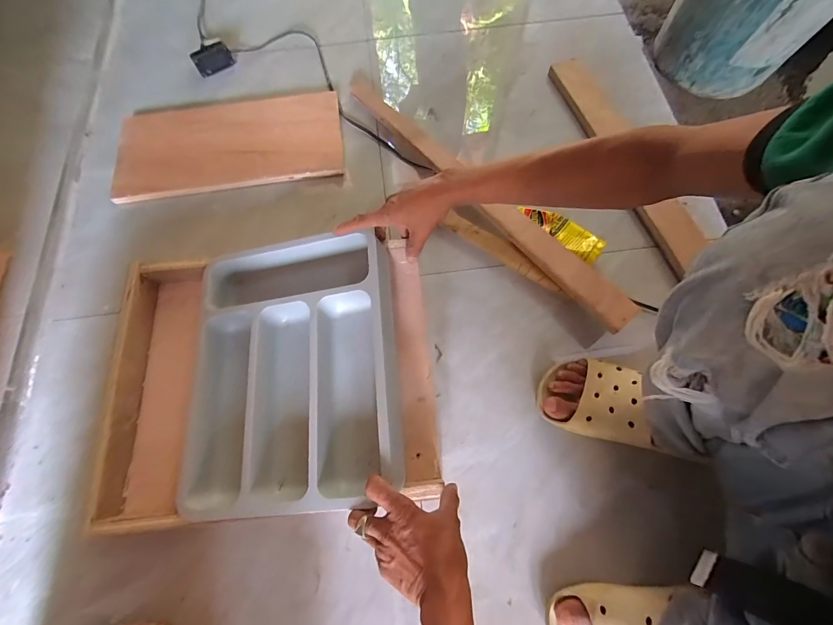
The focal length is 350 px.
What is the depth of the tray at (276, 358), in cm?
49.4
